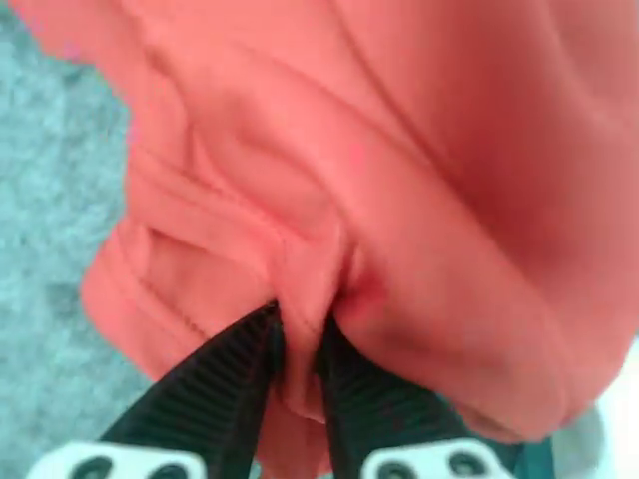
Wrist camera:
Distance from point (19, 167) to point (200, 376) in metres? roughly 0.067 m
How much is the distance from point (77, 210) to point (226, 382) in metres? roughly 0.058 m
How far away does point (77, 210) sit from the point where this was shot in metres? roughly 0.112 m
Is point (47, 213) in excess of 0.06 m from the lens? yep
